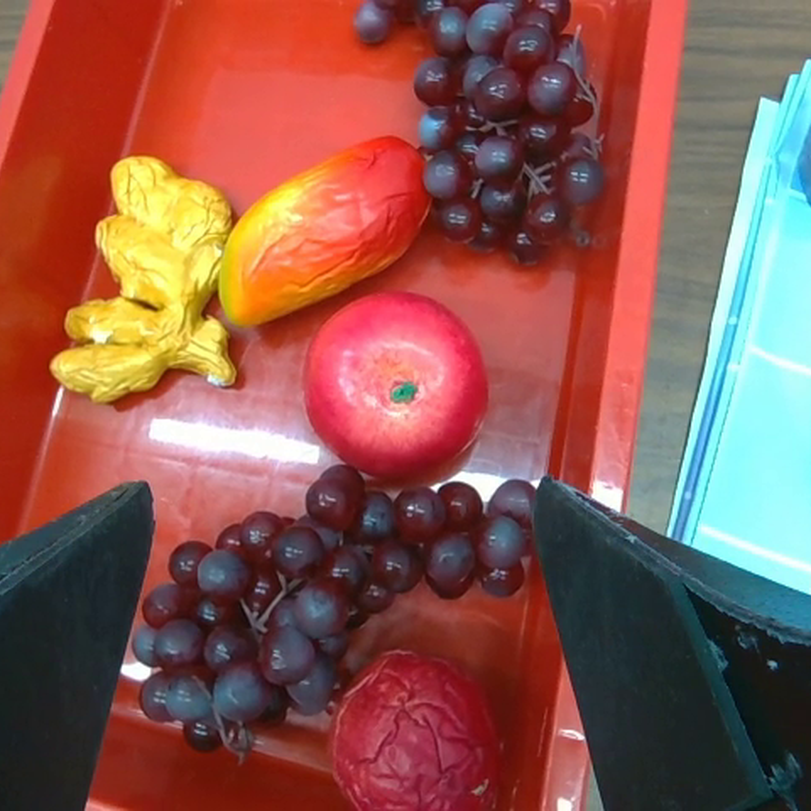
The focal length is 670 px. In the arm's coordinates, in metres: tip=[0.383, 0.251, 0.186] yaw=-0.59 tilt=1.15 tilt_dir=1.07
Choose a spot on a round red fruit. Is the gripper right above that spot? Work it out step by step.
Round red fruit: at (394, 375)
Spot straight below the gripper: (403, 538)
Gap right in the image ≈ 0.001 m
Gap up in the image ≈ 0.057 m
Image right, in the arm's axes = (cos(yaw), sin(yaw)) = (cos(-0.59), sin(-0.59)) = (0.831, -0.556)
Image up, in the arm's axes = (-sin(yaw), cos(yaw)) = (0.556, 0.831)
Move = gap right × image right + gap up × image up = 0.001 × (0.831, -0.556) + 0.057 × (0.556, 0.831) = (0.033, 0.047) m
Goal = tip + move = (0.383, 0.251) + (0.033, 0.047) = (0.416, 0.298) m
Length of the move = √(0.033² + 0.047²) = 0.057 m
Lined up (within 0.02 m)? 0.057 ≥ 0.02, so no
